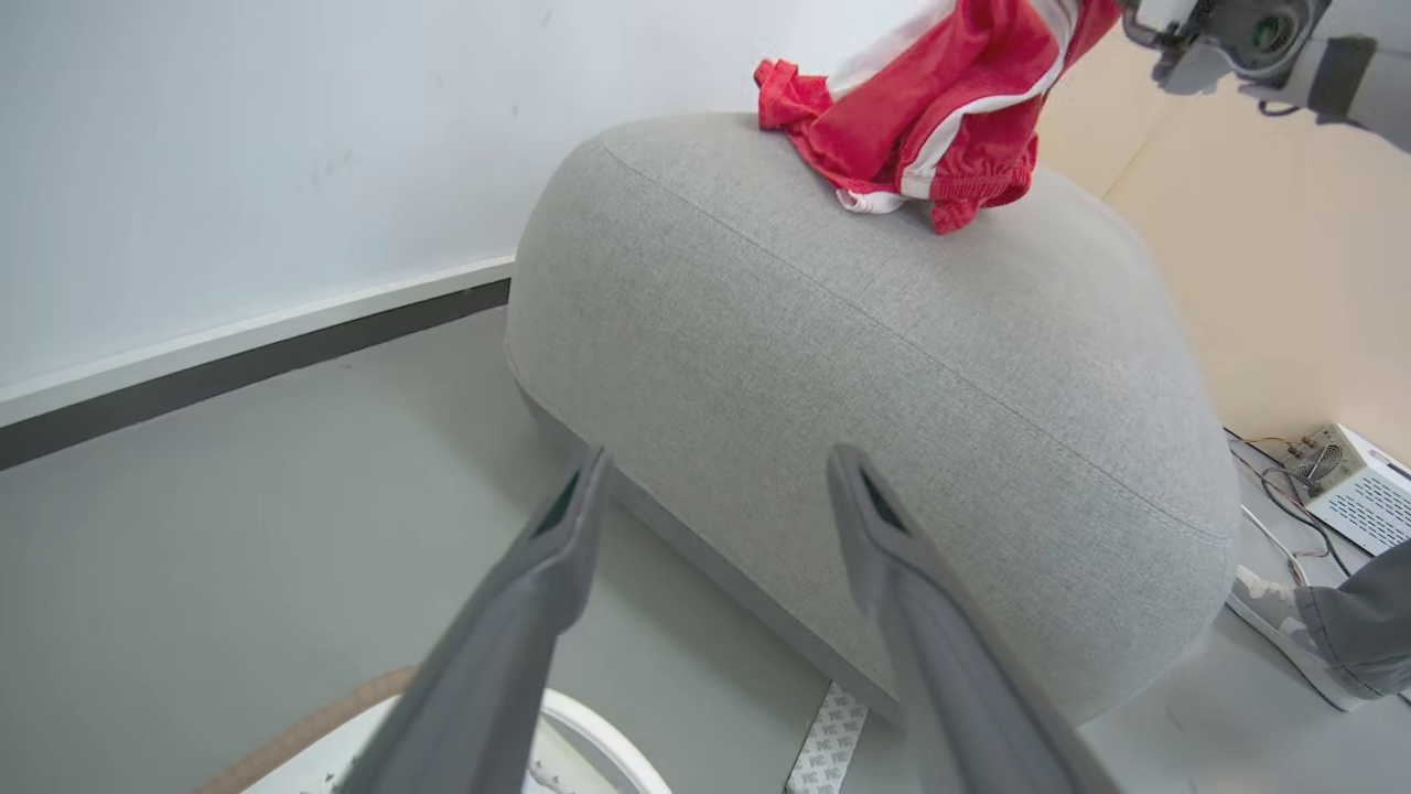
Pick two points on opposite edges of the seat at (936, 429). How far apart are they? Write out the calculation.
Actual size: about 53.7 cm
Edges: (505, 345), (1237, 489)
Size in pixels = sqrt((1237 - 505)^2 + (489 - 345)^2) = 746 px
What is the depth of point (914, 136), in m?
0.35
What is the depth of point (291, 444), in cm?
48.2
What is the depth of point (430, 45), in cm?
46.3
